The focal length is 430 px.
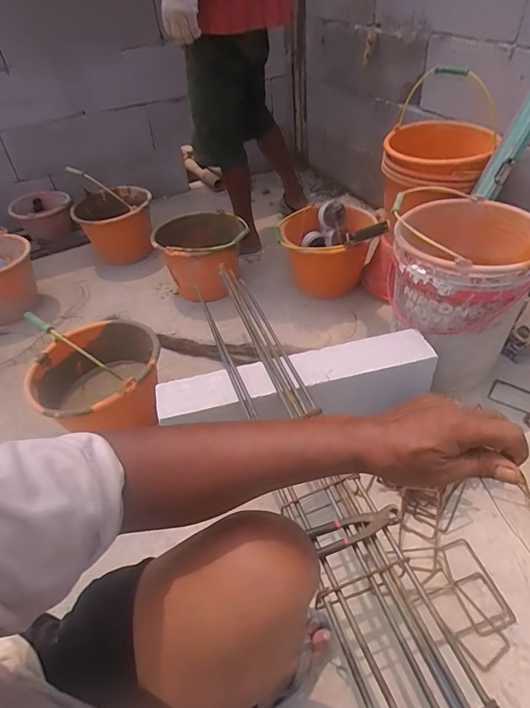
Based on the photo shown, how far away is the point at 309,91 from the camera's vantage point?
2414 millimetres

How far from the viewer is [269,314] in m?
1.54

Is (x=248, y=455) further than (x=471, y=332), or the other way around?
(x=471, y=332)

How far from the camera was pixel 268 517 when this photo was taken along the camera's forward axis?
43.1cm

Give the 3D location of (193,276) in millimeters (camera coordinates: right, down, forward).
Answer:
(-269, -291, 1620)

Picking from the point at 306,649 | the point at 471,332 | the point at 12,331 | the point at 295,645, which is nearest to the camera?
the point at 295,645

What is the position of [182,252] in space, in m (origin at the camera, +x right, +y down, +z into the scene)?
(-0.289, -0.355, 1.511)

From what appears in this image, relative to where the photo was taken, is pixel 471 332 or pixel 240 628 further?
pixel 471 332

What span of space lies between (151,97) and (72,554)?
2.61m

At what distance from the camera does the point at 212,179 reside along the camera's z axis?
2.75 metres

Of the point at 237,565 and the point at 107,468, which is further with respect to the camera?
the point at 237,565

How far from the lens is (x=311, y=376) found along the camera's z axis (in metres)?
0.97

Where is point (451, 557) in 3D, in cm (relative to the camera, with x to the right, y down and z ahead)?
(37.7, 40.9, 86.8)

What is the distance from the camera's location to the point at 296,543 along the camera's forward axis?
0.41 meters

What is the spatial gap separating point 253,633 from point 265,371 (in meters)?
0.69

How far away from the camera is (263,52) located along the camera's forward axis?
153.7 centimetres

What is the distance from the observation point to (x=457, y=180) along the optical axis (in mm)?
1213

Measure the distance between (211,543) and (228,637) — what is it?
7.8 centimetres

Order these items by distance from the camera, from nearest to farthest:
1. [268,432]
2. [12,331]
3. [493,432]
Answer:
[493,432]
[268,432]
[12,331]

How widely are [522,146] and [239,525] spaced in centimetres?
118.4

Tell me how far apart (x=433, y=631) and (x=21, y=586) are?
2.509 feet

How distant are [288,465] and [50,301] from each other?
172.1 cm

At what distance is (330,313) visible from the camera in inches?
59.76
